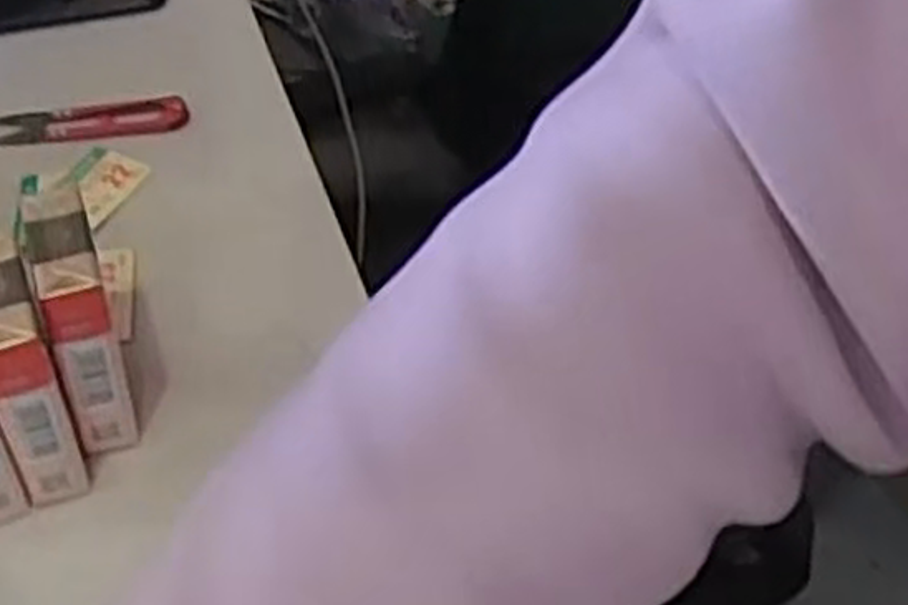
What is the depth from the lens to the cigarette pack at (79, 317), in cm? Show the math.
Edges: (44, 182), (115, 451)
True size across the view ≈ 10.0 cm
Size in pixels = √((115 − 44)² + (451 − 182)²) = 278 px
Focal length ≈ 1280 px
Depth = focal length × true size / size in pixels = 1280 × 10.0 / 278 = 46.0 cm
